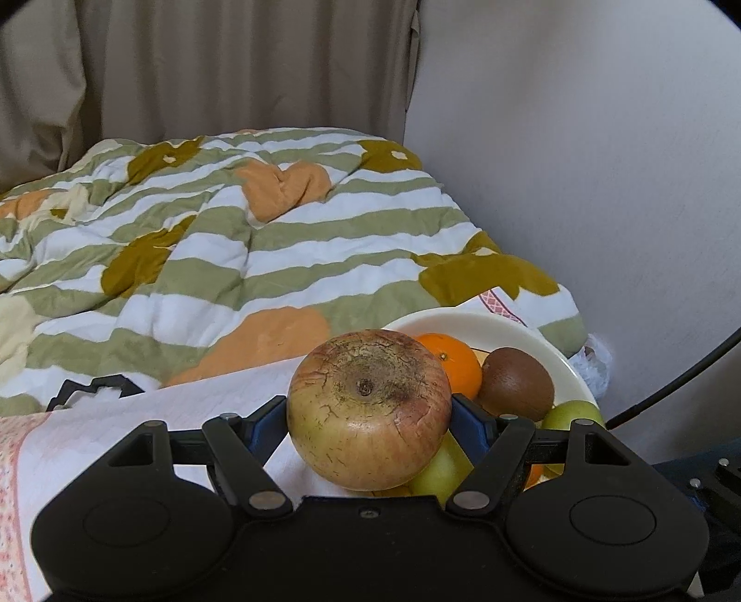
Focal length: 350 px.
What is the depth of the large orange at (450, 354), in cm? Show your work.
Actual size ≈ 4.9 cm
Opposite edges: (436, 333), (477, 393)
Size in pixels = √((477 - 436)² + (393 - 333)²) = 73 px
Depth = focal length × actual size / size in pixels = 350 × 4.9 / 73 = 23.5 cm
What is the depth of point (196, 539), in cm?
4.6
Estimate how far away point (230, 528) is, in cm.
5.0
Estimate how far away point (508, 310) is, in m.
0.335
